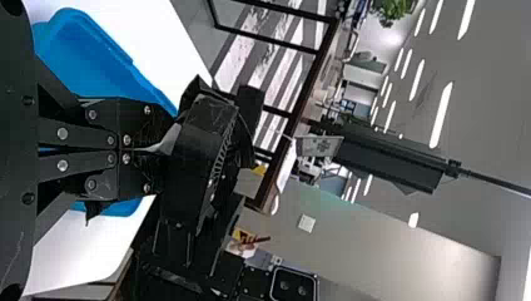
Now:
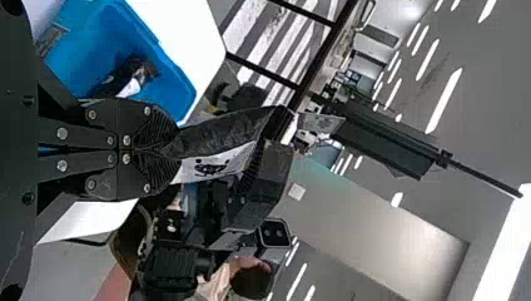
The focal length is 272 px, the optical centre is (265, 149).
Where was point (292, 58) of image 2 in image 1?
[286, 93]
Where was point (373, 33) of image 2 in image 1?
[361, 62]
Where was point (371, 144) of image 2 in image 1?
[375, 163]
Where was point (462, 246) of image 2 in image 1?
[493, 261]
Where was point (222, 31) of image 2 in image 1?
[213, 73]
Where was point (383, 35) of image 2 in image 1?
[371, 63]
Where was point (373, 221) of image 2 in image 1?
[392, 245]
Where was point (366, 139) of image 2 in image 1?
[368, 158]
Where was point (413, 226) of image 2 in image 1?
[435, 245]
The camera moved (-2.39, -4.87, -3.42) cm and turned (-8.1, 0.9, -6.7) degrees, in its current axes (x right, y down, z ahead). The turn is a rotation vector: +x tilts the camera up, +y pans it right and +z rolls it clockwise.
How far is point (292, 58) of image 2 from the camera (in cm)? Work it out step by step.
Match in image 1: (286, 93)
Lens distortion: small
Without the rotation = (286, 93) rotated by (8.1, -0.9, 6.7) degrees = (291, 54)
Shift in y = 54 - 58 = -4 px, too small to triangulate
Depth by eye: about 481.0 cm
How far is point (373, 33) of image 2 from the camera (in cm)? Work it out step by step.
Match in image 1: (361, 62)
Lens distortion: small
Without the rotation = (361, 62) rotated by (8.1, -0.9, 6.7) degrees = (374, 31)
Shift in y = 31 - 33 = -2 px, too small to triangulate
Depth by eye: about 858.1 cm
